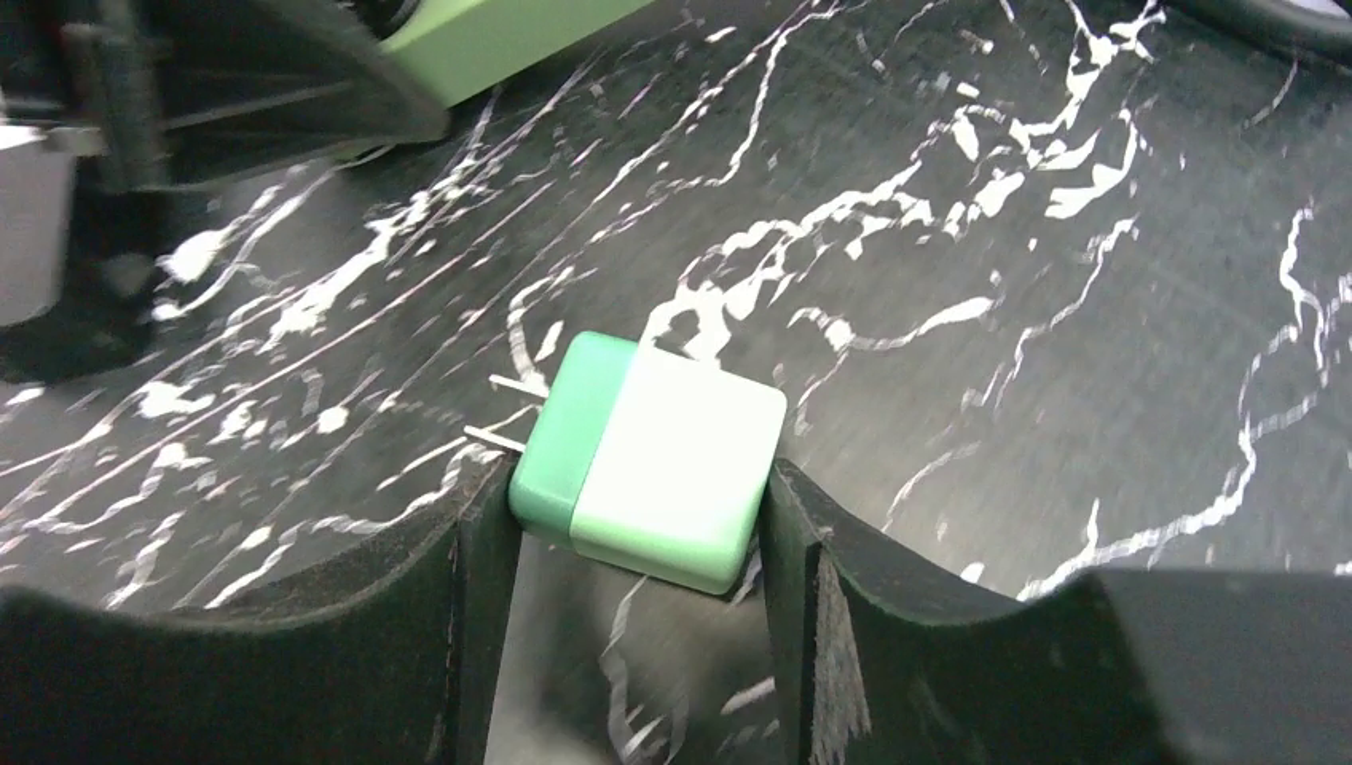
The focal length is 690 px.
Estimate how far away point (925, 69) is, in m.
0.204
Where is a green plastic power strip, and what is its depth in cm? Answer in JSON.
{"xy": [466, 40], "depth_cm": 18.9}
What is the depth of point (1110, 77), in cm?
19.5
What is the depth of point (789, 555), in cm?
11.4
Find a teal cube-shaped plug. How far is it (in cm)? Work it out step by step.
Location: (635, 490)
Endpoints: (536, 424), (760, 497)
Span in the image = sqrt((760 - 536)^2 + (497 - 424)^2) = 236 px
True span: about 4.5 cm
Distance = focal length * true span / span in the image = 690 * 4.5 / 236 = 13.2 cm
